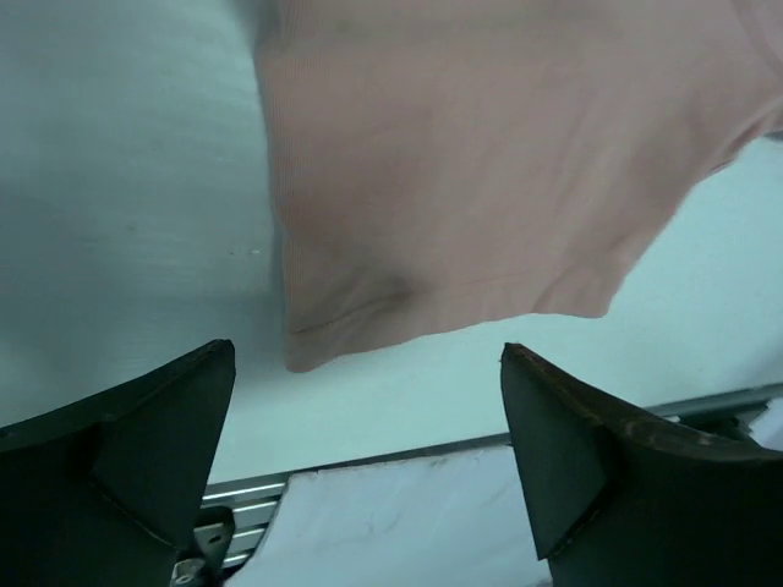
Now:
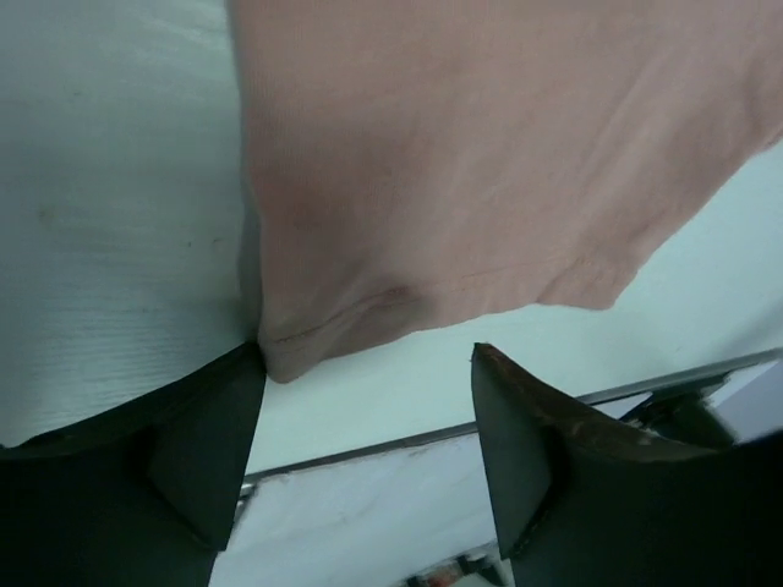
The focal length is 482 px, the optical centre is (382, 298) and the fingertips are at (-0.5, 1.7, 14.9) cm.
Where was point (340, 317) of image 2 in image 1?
[350, 315]
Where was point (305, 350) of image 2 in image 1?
[321, 343]
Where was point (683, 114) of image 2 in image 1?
[637, 139]
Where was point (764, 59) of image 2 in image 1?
[700, 90]
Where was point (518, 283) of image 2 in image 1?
[512, 291]
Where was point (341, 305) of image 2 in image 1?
[351, 304]
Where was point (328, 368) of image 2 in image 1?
[347, 365]
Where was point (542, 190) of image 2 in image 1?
[519, 208]
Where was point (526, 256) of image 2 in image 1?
[514, 267]
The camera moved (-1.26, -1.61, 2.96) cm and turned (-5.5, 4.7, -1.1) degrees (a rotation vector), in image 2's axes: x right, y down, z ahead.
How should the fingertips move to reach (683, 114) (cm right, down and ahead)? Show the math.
Same point in image 1: (637, 139)
Lens distortion: small
Without the rotation = (637, 139) rotated by (5.5, -4.7, 1.1) degrees = (600, 98)
Shift in x = 600 − 683 = -83 px
Pixels from centre = 600 − 382 = 218 px
Depth = (focal length × move right − pixels from centre × move ahead) / shift = (482 × (-1.26) − 218 × 2.96) / (-83) = (-607.32 − 645.28) / (-83) = -1252.6 / (-83) = 15.1 cm
Right of the camera ≈ 9.6 cm
Down from the camera ≈ -5.8 cm
Offset = (right, down, depth) − fingertips = (9.6, -5.8, 15.1) − (-0.5, 1.7, 14.9) = (10.1, -7.5, 0.2) cm
Between the fingers? no
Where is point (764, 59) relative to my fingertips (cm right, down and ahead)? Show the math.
Same point in image 1: (700, 90)
Lens distortion: small
Without the rotation = (700, 90) rotated by (5.5, -4.7, 1.1) degrees = (663, 51)
Shift in x = 663 − 764 = -101 px
Pixels from centre = 663 − 382 = 281 px
Depth = (focal length × move right − pixels from centre × move ahead) / shift = (482 × (-1.26) − 281 × 2.96) / (-101) = (-607.32 − 831.76) / (-101) = -1439.08 / (-101) = 14.2 cm
Right of the camera ≈ 11.4 cm
Down from the camera ≈ -7.1 cm
Offset = (right, down, depth) − fingertips = (11.4, -7.1, 14.2) − (-0.5, 1.7, 14.9) = (11.9, -8.8, -0.7) cm
Between the fingers? no
